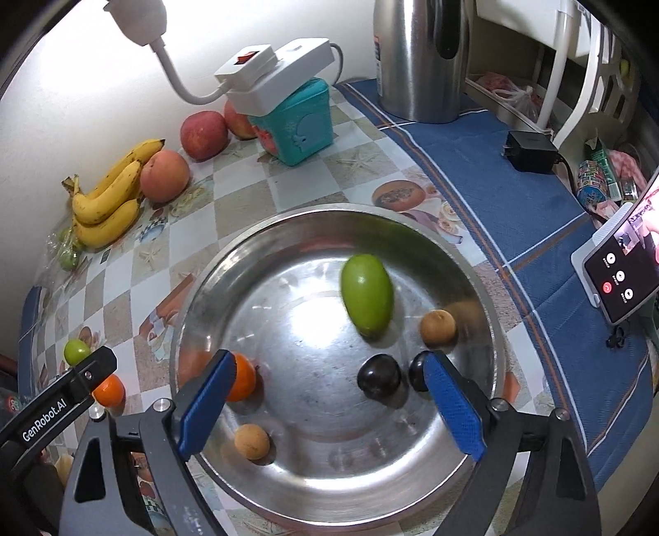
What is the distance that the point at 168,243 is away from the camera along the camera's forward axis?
247mm

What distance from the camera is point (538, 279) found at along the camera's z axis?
170 mm

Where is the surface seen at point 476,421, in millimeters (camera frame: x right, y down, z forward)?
(47, 44, 61)

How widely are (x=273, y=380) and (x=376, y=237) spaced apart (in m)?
0.134

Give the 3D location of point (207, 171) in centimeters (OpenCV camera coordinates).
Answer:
(-16.4, -15.2, 29.2)

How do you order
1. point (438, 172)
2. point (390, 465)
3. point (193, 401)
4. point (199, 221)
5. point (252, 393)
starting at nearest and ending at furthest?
point (193, 401), point (390, 465), point (252, 393), point (438, 172), point (199, 221)

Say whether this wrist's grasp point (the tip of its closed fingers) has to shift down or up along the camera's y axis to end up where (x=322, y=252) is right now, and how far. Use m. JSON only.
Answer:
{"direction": "up", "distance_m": 0.062}

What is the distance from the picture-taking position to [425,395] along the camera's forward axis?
155mm

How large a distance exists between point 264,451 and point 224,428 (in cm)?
3.9

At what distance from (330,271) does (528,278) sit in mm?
178

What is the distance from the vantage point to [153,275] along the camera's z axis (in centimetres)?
23.4

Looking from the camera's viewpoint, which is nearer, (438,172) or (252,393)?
(252,393)

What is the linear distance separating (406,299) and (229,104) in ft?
1.091

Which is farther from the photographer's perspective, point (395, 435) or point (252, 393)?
point (252, 393)

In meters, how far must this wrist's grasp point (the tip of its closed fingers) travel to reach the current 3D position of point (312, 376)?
0.056

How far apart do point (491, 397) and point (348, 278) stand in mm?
123

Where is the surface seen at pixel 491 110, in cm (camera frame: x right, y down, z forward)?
(30.2, -31.9, 30.9)

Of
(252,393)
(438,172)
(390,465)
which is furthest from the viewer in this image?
(438,172)

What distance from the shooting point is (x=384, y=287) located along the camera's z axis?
159 millimetres

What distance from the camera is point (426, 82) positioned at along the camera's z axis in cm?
22.4

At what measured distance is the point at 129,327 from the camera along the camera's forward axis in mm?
214

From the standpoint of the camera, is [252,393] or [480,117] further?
[480,117]

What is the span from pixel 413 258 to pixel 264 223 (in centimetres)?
11.9

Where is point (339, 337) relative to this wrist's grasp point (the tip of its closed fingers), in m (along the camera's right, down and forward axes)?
(0.007, 0.003, 0.054)

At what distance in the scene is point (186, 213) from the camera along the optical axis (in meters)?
0.261

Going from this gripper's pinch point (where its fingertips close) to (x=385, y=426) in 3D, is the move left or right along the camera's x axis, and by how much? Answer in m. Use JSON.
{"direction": "right", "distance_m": 0.038}

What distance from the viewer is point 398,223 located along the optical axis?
0.175m
